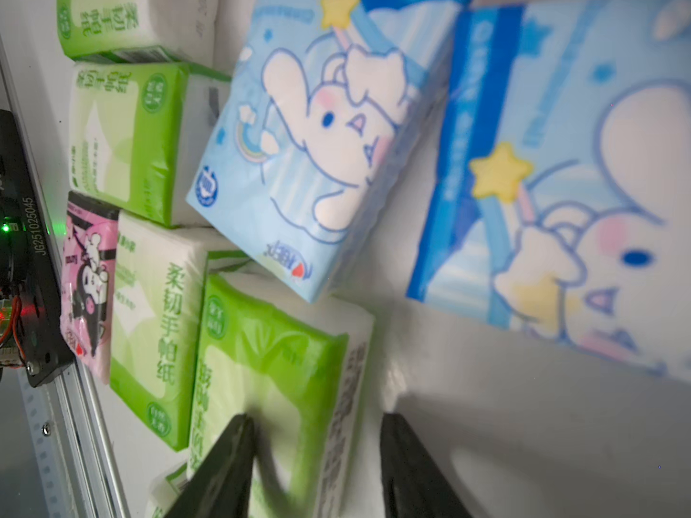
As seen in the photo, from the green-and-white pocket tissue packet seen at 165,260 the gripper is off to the right.
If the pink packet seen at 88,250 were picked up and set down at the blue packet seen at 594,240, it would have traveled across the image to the right.
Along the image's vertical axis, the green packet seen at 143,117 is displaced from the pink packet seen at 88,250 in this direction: up.
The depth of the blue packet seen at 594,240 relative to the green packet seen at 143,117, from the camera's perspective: closer.
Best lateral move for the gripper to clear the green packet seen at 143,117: right.
